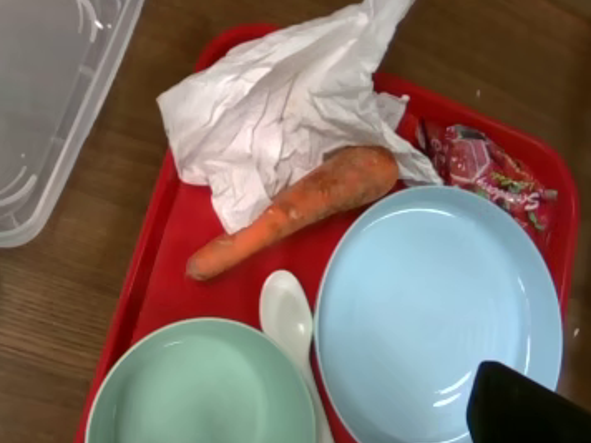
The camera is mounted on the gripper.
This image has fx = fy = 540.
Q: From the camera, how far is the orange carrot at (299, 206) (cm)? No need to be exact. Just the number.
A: 32
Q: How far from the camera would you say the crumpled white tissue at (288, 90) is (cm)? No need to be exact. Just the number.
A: 33
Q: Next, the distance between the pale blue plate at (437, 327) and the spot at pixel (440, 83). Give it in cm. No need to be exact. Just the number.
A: 18
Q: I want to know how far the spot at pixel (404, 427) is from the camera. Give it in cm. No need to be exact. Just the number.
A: 37
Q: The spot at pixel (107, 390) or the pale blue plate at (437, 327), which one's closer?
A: spot at pixel (107, 390)
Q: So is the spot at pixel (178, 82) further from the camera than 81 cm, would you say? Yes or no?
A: No
